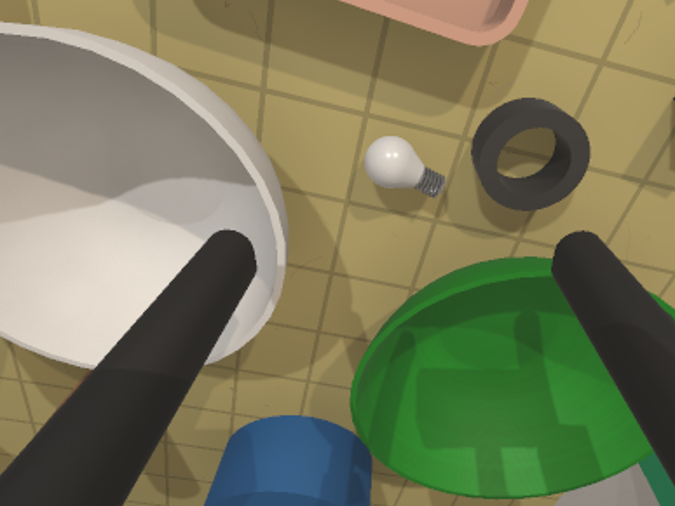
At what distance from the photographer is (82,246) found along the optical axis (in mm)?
215

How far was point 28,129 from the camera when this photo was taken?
18.1 centimetres

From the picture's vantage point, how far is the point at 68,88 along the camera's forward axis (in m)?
0.170

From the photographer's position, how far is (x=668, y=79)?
5.58 inches

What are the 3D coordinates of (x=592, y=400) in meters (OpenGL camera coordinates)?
(0.153, -0.087, -0.229)

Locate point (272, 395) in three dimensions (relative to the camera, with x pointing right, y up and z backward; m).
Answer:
(-0.040, -0.094, -0.299)

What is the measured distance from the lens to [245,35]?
0.525ft

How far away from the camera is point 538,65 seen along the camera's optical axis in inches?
5.80

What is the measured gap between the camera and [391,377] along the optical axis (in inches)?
9.31

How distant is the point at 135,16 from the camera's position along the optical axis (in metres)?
0.163

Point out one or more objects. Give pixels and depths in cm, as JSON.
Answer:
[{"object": "bulb", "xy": [400, 166], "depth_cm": 16.1}, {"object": "bowl", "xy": [60, 182], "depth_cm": 20.3}]
